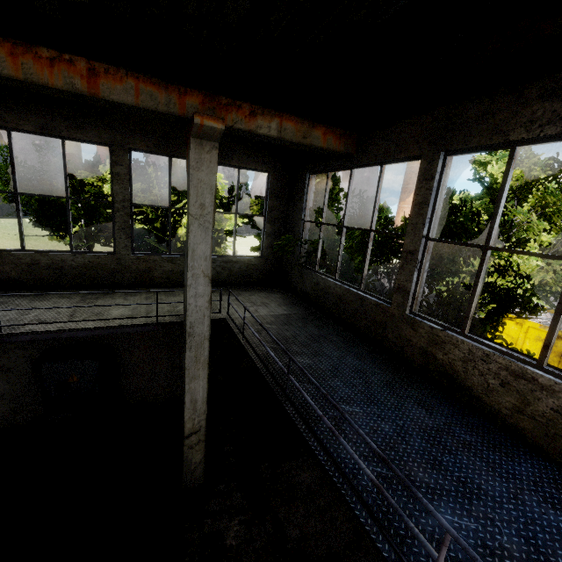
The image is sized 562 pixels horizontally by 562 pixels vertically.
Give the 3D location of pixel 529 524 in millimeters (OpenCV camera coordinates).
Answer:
(2177, 2131, 2457)

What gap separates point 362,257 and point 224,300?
507 centimetres

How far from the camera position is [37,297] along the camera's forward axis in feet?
20.9

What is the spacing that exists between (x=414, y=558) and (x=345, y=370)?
2.60 meters

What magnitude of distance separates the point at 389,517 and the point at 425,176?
4.52 metres

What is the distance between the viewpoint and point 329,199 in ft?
65.1

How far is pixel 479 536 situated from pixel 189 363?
4871mm

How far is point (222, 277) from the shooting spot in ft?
28.3

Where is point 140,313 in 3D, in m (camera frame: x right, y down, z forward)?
(-3.03, 0.69, 6.09)

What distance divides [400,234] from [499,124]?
6.54ft

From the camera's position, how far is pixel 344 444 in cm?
259

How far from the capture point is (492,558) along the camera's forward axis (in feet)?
7.13

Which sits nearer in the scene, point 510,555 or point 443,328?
point 510,555

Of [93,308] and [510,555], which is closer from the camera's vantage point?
[510,555]

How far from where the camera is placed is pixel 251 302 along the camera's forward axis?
752 centimetres

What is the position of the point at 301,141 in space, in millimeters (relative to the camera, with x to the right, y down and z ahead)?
(402, -2713, 5477)

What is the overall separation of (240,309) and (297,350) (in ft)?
7.47

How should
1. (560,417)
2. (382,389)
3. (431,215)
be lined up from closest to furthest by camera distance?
(560,417) → (382,389) → (431,215)

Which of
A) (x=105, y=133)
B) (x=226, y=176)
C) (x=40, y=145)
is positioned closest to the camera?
(x=105, y=133)

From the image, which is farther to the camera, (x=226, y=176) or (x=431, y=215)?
(x=226, y=176)

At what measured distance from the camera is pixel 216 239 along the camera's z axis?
11828 mm

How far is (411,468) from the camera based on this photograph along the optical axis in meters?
2.90

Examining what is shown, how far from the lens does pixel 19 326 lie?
498 centimetres
